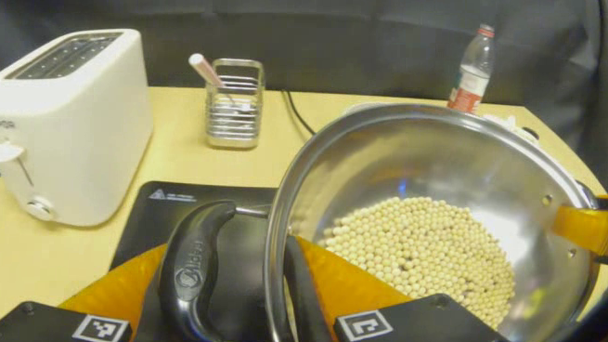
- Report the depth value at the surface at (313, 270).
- 0.122 metres
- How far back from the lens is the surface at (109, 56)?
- 0.220 metres
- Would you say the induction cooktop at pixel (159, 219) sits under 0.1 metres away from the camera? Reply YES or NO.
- NO
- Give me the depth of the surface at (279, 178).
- 0.391 metres
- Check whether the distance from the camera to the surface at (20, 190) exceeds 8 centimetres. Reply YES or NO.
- YES
